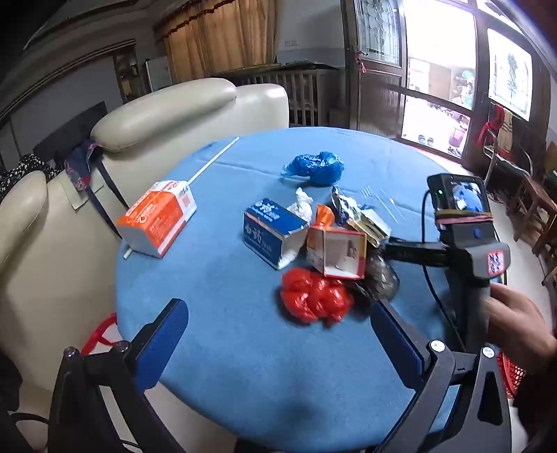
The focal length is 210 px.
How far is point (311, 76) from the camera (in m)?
1.565
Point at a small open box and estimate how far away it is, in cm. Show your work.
Position in the image: (339, 252)
Edges: (330, 277), (342, 227)
Size in the image = √((342 - 330)² + (277 - 227)²) = 51 px
Real size ≈ 5.1 cm
Distance = focal length · real size / size in the image = 210 · 5.1 / 51 = 21.0 cm
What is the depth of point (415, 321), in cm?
18.9
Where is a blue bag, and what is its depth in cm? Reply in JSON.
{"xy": [314, 168], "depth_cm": 38.4}
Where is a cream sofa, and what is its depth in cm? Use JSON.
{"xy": [146, 114], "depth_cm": 44.6}
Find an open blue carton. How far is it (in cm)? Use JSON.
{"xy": [273, 232], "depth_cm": 26.0}
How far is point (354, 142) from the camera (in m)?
0.544
